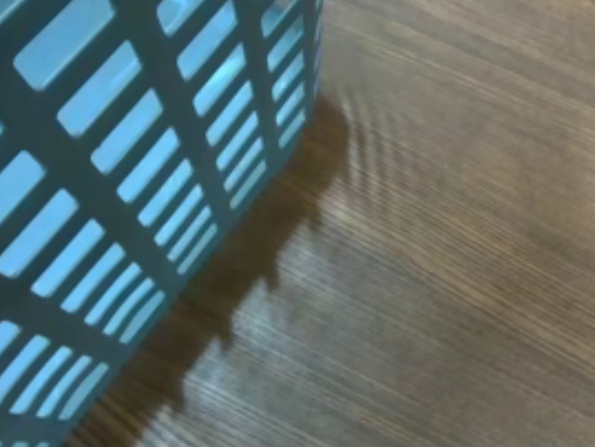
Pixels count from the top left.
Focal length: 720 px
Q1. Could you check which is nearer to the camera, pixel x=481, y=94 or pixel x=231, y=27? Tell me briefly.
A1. Of pixel x=481, y=94 and pixel x=231, y=27, the lower depth value goes to pixel x=231, y=27.

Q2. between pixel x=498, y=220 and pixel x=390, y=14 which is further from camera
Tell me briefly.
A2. Out of pixel x=498, y=220 and pixel x=390, y=14, the one further from the camera is pixel x=390, y=14.

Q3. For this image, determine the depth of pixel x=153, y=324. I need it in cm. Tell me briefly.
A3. Measured from the camera, pixel x=153, y=324 is 33.3 cm away.

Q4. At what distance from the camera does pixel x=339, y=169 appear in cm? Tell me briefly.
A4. The range from the camera to pixel x=339, y=169 is 38.6 cm.

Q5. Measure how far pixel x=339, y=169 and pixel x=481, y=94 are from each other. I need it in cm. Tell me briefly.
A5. The estimated distance from pixel x=481, y=94 to pixel x=339, y=169 is 9.1 cm.

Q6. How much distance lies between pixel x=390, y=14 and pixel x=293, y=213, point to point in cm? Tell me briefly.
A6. In the real scene, pixel x=390, y=14 and pixel x=293, y=213 are separated by 13.6 cm, point to point.

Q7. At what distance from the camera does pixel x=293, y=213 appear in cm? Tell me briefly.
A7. The depth of pixel x=293, y=213 is 37.9 cm.

